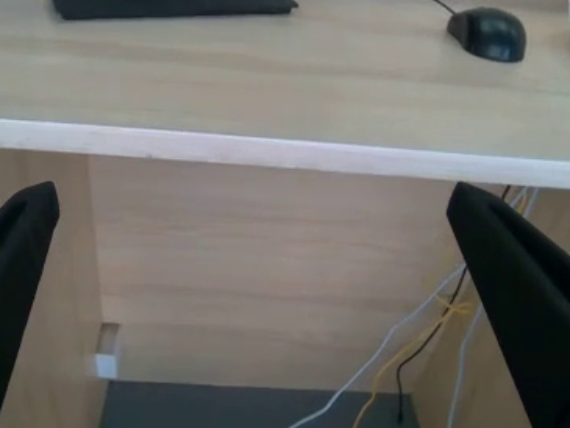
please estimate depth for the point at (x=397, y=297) Approximately 41.7 in
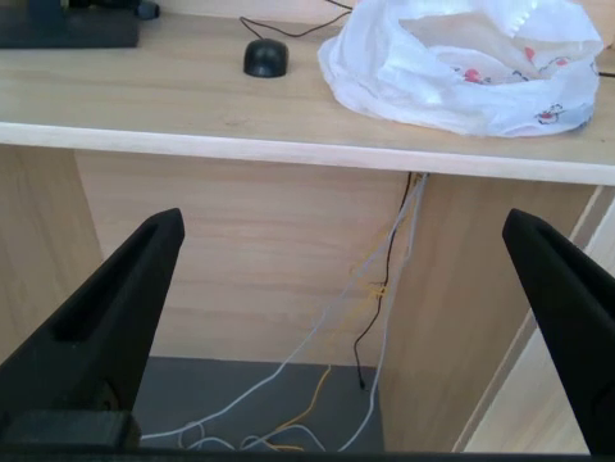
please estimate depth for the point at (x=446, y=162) Approximately 14.3 in
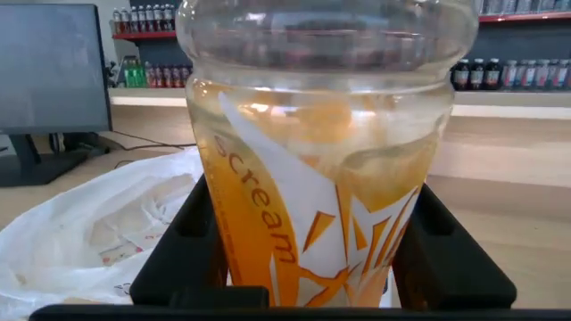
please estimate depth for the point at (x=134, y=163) Approximately 19.8 in
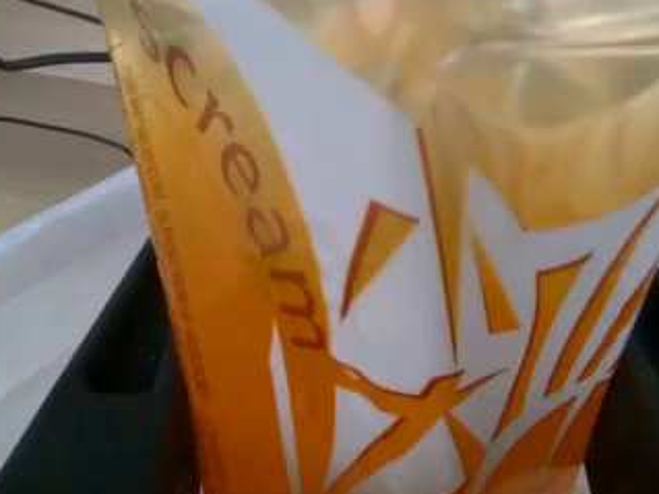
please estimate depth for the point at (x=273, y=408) Approximately 3.0 in
